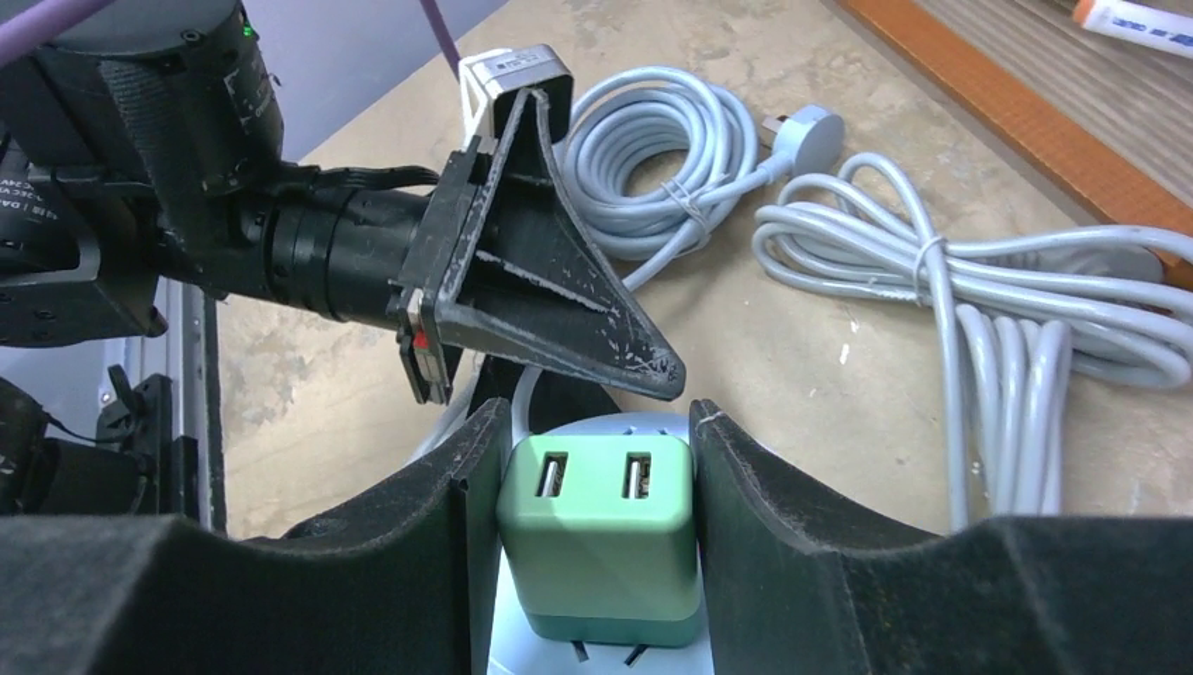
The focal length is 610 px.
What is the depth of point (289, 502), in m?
0.382
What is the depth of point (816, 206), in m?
0.272
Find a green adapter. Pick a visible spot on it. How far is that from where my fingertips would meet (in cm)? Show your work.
Where the fingertips would meet: pixel (601, 410), depth ~ 15.0 cm
Green adapter: pixel (594, 502), depth ~ 11.1 cm
Ahead = object depth - fingertip depth = 11.1 - 15.0 = -3.9 cm
Right of the fingertips ~ -0.1 cm
Down from the fingertips ~ 1.3 cm
Total distance = sqrt(ahead**2 + right**2 + down**2) = sqrt((-3.9)**2 + (-0.1)**2 + 1.3**2) = 4.1 cm
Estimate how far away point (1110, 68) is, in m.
0.272
